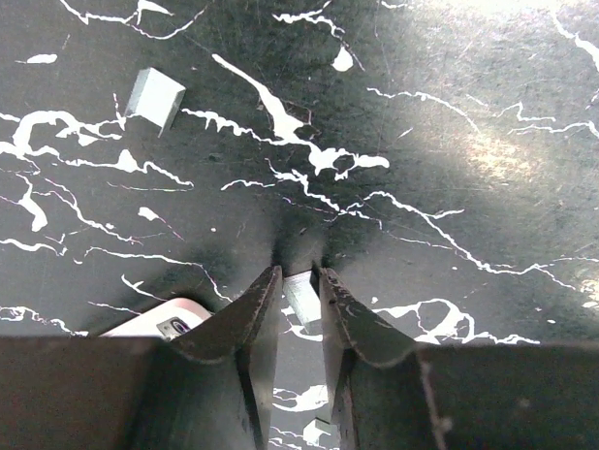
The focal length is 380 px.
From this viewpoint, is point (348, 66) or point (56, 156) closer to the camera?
point (348, 66)

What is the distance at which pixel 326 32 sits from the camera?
0.108 metres

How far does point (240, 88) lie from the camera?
11.9 centimetres

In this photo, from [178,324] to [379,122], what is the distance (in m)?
0.115

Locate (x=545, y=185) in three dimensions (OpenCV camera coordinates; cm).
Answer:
(8.2, -1.3, 12.4)

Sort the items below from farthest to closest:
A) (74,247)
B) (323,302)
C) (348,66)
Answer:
(74,247) > (323,302) > (348,66)

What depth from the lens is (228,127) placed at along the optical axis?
0.412 ft

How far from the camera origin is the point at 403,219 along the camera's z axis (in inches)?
5.34

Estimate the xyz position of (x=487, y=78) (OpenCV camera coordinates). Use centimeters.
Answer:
(5.5, -4.3, 11.0)

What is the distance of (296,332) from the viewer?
16.9 cm

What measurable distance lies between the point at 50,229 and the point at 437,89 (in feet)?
0.510

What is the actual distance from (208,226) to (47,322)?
0.351 ft

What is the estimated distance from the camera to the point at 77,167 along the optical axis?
139 mm

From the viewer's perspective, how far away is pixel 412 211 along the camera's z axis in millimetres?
134

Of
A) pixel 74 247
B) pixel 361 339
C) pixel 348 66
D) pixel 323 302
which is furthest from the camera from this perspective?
pixel 74 247

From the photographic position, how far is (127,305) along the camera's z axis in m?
0.172

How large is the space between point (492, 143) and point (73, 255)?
168 mm

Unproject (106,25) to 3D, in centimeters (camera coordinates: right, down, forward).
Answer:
(-5.8, -6.0, 11.4)

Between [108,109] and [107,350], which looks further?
[108,109]

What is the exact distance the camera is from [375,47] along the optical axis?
0.109 meters

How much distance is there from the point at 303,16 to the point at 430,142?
0.054 m

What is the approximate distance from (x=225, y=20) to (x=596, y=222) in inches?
5.47

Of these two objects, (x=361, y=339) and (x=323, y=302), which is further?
(x=323, y=302)
